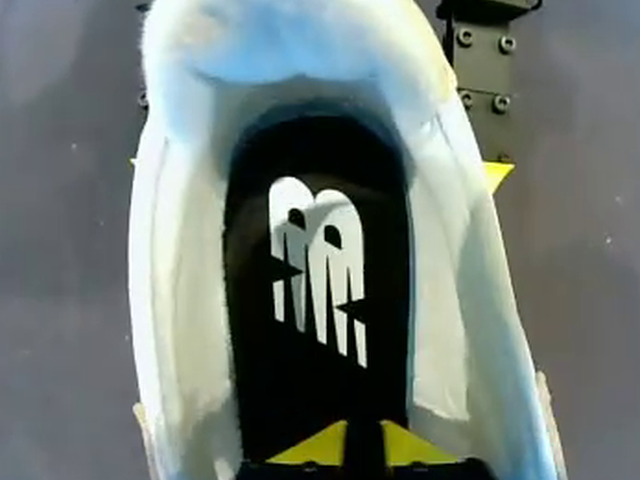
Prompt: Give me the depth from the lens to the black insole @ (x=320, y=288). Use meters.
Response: Its depth is about 0.117 meters.

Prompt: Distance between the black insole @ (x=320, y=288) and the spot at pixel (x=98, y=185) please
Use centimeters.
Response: About 13.2 centimeters apart.

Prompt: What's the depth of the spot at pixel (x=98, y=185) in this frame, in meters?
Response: I'd estimate 0.172 meters.

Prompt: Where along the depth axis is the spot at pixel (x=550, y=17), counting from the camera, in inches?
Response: About 6.2 inches.

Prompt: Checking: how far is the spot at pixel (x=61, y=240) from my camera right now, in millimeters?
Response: The depth is 172 millimeters.

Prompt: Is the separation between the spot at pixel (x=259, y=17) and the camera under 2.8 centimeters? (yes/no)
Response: No.

